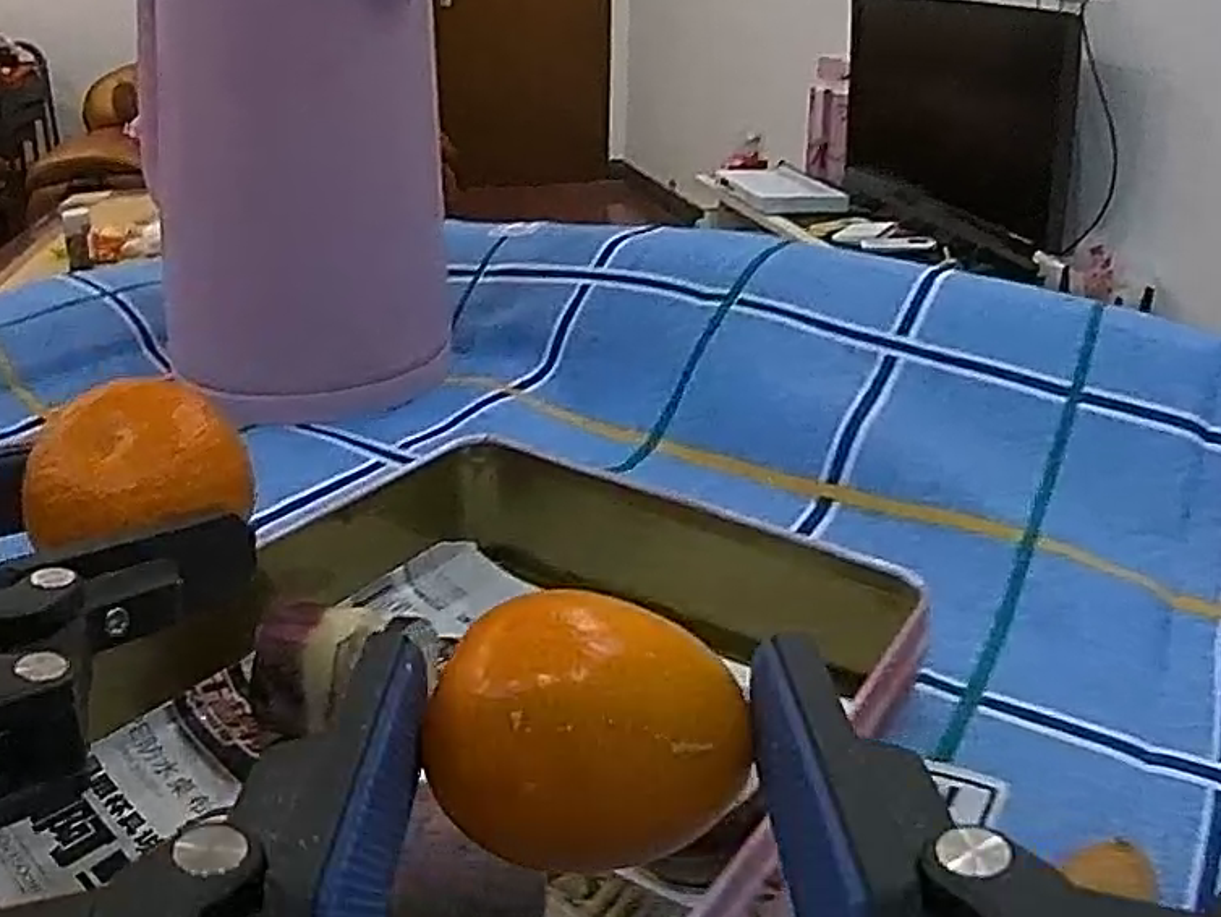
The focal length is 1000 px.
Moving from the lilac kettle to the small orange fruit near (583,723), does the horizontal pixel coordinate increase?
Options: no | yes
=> yes
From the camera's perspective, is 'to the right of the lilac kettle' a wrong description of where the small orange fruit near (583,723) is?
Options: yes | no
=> no
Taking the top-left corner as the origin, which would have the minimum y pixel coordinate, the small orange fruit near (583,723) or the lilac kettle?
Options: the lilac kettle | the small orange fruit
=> the lilac kettle
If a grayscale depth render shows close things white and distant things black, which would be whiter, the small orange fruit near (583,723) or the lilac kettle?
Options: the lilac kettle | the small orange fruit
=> the small orange fruit
